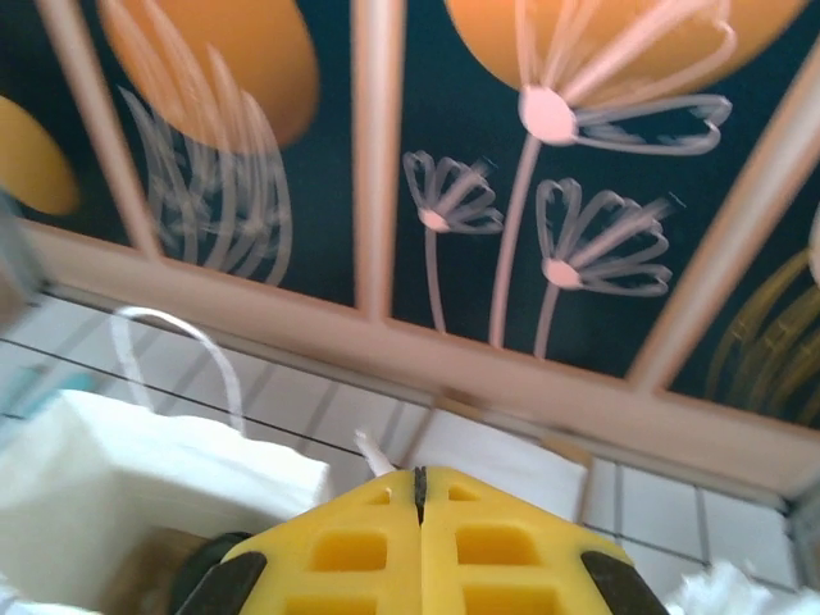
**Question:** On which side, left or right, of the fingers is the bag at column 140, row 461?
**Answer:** left

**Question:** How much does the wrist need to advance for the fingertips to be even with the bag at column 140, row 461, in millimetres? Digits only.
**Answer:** 261

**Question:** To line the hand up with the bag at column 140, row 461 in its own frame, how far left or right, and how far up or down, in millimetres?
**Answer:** 235 left; 236 down

